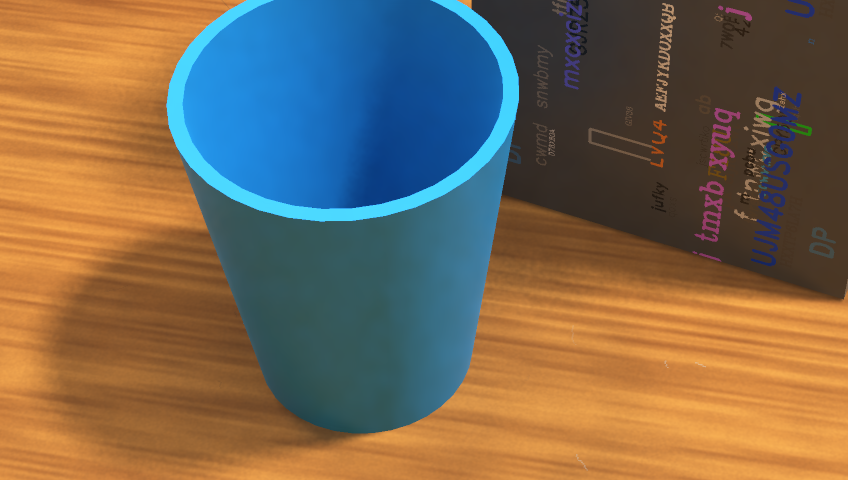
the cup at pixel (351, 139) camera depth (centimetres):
40.9
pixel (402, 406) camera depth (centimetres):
40.0
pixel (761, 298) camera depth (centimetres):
42.7
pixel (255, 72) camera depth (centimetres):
38.9
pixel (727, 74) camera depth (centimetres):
39.3
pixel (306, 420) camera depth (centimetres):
40.8
